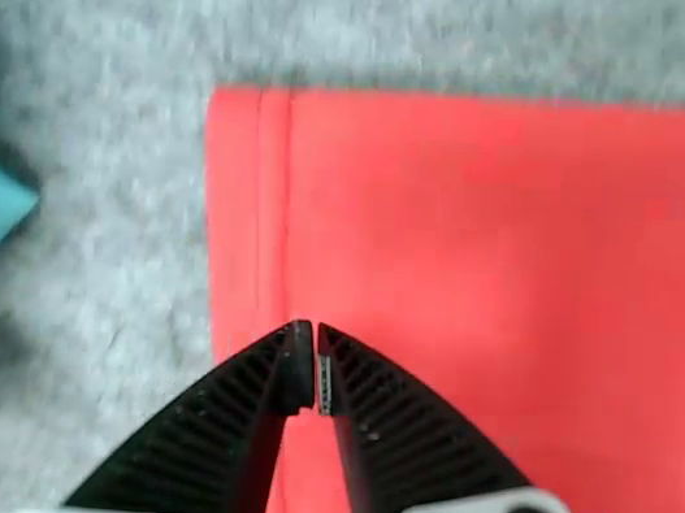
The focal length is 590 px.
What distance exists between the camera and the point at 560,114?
14.1 centimetres

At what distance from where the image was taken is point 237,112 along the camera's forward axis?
0.139 meters

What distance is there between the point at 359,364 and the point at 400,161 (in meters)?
0.052

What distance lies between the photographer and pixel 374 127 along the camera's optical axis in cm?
14.0

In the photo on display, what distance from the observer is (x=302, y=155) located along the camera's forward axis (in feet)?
0.462

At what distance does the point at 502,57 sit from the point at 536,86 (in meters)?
0.011

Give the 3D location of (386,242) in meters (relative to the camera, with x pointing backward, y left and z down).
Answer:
(-0.148, -0.011, -0.004)

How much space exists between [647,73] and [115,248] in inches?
5.46

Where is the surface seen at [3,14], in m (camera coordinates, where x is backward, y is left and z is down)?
(-0.132, 0.077, -0.055)

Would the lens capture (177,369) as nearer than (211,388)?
No

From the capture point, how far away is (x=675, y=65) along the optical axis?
0.461 feet

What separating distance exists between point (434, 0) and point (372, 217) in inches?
2.04

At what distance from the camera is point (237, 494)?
84 mm

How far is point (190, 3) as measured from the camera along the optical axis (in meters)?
0.132

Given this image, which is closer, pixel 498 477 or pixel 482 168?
pixel 498 477

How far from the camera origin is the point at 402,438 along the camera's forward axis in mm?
94

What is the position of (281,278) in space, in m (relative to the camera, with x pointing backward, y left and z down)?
(-0.149, 0.015, 0.006)

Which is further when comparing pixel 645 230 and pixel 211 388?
pixel 645 230

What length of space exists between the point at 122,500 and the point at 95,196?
89 millimetres

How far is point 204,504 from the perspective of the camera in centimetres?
8.1

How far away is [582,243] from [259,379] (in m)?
0.088
